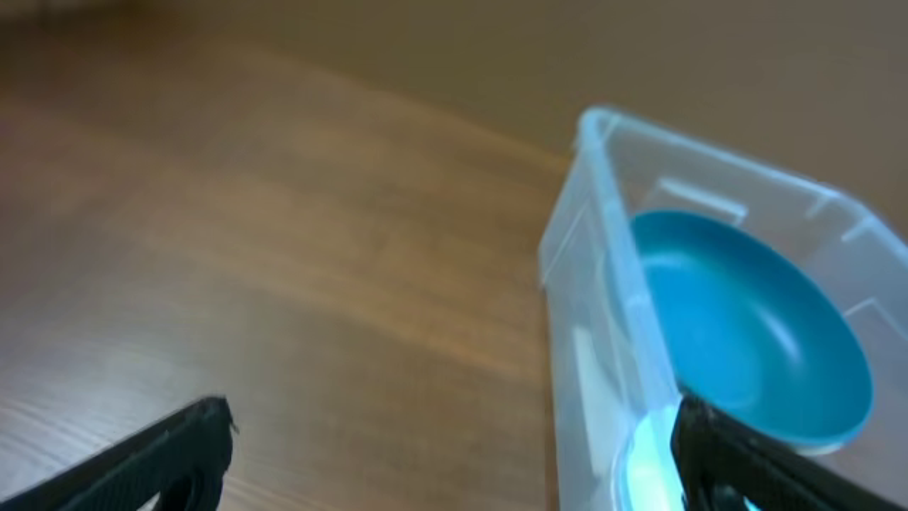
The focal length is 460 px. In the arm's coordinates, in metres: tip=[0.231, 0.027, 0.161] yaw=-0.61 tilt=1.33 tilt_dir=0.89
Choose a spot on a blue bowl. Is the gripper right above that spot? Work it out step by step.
Blue bowl: at (763, 347)
Going straight down, the gripper lands: below the picture
Gap right in the picture ≈ 0.306 m
Gap up in the picture ≈ 0.191 m
Picture right, in the arm's axes = (cos(yaw), sin(yaw)) = (cos(-0.61), sin(-0.61)) = (0.820, -0.573)
Picture up, in the arm's axes = (-sin(yaw), cos(yaw)) = (0.573, 0.820)
Move = gap right × picture right + gap up × picture up = 0.306 × (0.820, -0.573) + 0.191 × (0.573, 0.820) = (0.360, -0.019) m
Goal = tip + move = (0.231, 0.027) + (0.360, -0.019) = (0.591, 0.008) m
Length of the move = √(0.360² + (-0.019)²) = 0.361 m
Lined up (within 0.02 m)? 0.361 ≥ 0.02, so no
